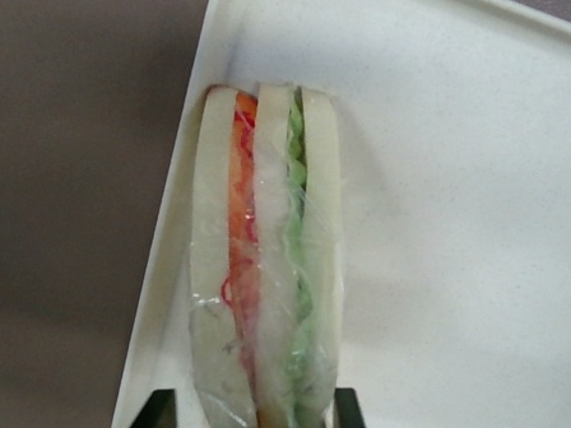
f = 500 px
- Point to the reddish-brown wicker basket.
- no reddish-brown wicker basket visible
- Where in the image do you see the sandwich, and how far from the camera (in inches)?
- (267, 294), 5.2 inches
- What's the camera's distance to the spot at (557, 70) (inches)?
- 7.0 inches
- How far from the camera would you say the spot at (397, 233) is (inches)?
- 7.9 inches
